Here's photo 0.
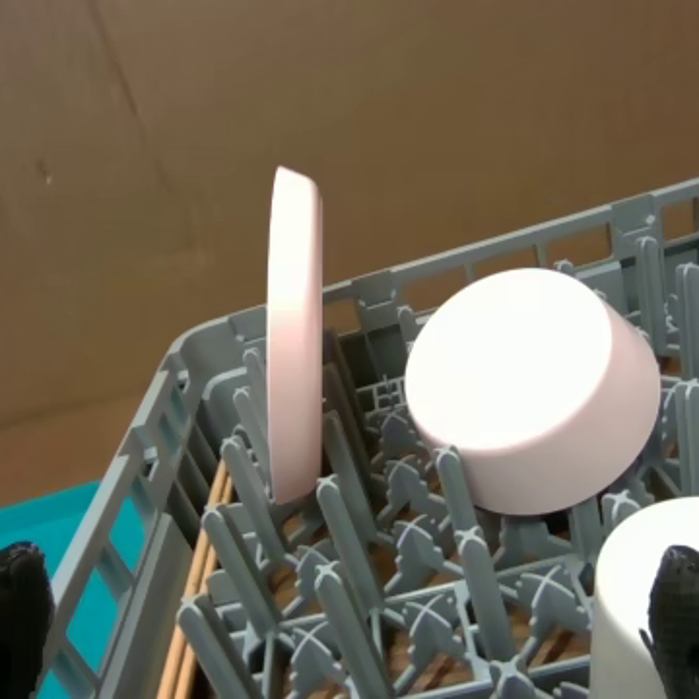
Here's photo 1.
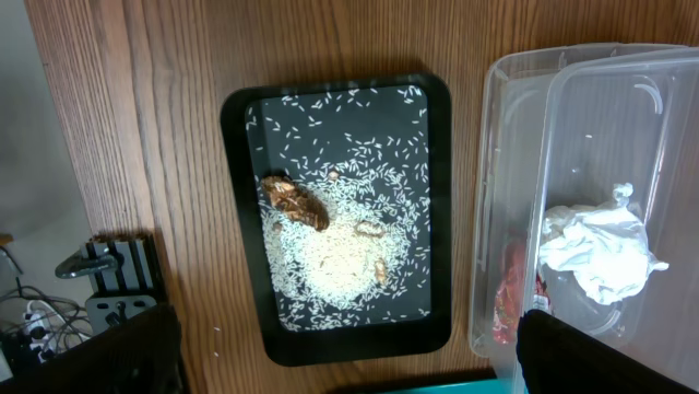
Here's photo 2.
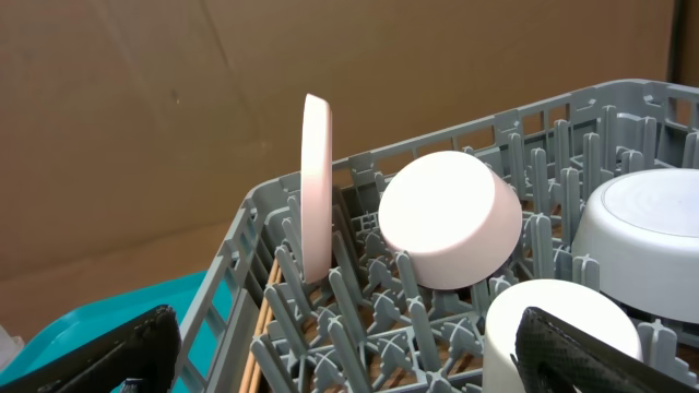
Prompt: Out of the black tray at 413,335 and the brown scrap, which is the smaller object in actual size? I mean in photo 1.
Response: The brown scrap.

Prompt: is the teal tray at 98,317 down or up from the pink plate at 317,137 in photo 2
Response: Down.

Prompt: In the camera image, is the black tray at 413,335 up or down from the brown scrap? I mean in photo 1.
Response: Down.

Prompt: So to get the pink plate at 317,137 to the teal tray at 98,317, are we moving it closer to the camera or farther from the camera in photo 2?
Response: Farther.

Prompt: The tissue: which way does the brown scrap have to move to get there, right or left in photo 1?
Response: Right.

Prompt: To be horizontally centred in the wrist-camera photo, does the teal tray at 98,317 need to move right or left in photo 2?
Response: Right.

